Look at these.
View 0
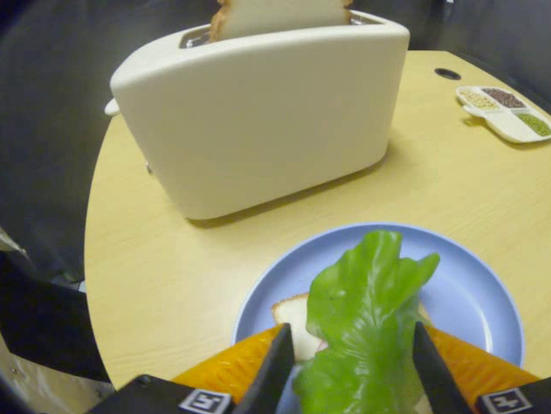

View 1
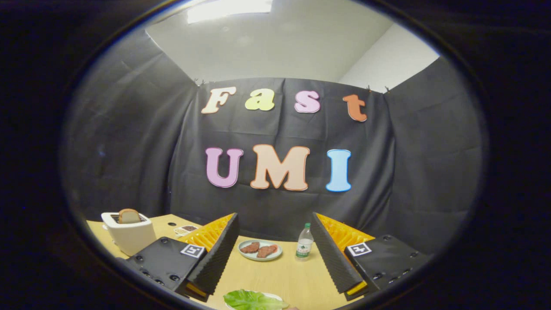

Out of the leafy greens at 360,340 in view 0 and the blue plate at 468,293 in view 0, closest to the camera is the leafy greens.
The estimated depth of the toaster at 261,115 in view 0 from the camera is 18.2 centimeters.
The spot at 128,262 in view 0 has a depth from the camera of 25.9 centimeters.
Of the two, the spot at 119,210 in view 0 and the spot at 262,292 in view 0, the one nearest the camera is the spot at 262,292 in view 0.
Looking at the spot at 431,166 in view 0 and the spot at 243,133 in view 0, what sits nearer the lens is the spot at 243,133 in view 0.
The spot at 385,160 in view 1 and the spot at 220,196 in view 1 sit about 120.9 centimeters from each other.
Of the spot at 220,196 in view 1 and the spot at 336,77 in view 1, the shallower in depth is the spot at 220,196 in view 1.
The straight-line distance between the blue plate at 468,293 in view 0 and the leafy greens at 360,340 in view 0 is 11.8 centimeters.
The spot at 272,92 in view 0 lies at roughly 16.8 centimeters from the camera.
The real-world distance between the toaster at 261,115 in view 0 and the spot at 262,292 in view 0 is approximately 13.7 centimeters.
